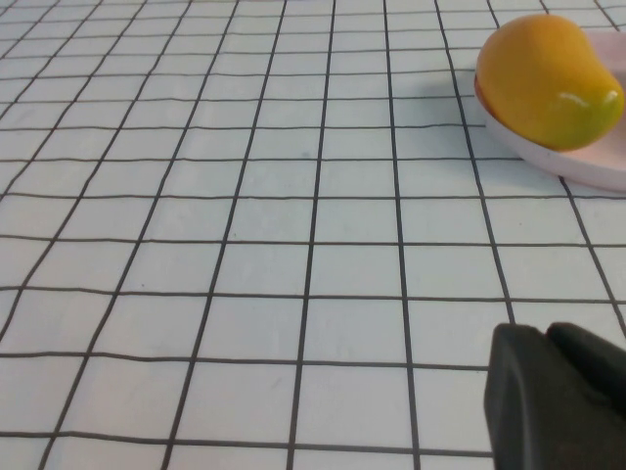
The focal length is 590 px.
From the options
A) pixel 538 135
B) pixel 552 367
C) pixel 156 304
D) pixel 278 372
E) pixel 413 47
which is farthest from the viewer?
pixel 413 47

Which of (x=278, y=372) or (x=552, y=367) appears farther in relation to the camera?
(x=278, y=372)

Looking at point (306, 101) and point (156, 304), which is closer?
point (156, 304)

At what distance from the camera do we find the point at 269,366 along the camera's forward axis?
26.7 cm

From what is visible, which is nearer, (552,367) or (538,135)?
(552,367)

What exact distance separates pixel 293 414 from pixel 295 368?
0.076 feet

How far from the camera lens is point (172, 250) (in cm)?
32.9

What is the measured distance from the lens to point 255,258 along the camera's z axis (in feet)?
1.049

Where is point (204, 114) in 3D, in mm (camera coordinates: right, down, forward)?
(-77, -95, 437)

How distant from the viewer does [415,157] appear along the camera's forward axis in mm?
381

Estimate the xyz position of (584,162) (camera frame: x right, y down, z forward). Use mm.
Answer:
(152, -45, 330)

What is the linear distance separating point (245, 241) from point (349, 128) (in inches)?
5.10

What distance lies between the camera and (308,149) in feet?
1.296

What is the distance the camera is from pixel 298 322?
28.5 cm

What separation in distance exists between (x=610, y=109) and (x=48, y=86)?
41.4 centimetres

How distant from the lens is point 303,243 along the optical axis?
32.7cm

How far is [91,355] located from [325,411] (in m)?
0.114

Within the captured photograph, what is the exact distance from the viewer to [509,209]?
0.338m

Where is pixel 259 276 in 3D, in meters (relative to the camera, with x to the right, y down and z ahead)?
(-0.026, 0.018, 0.310)

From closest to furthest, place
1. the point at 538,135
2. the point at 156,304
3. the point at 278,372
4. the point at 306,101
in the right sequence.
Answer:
the point at 278,372 < the point at 156,304 < the point at 538,135 < the point at 306,101

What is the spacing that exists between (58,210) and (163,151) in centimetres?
8.0

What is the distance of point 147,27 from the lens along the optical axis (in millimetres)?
564

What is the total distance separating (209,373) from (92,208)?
15.2 centimetres
